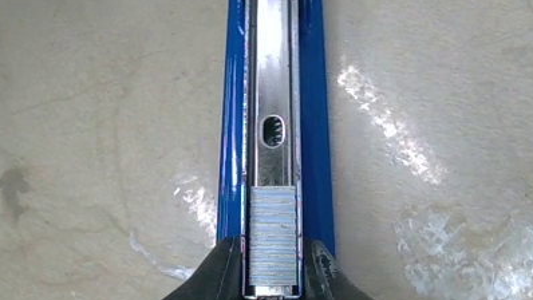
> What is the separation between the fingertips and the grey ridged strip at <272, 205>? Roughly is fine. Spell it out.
Two centimetres.
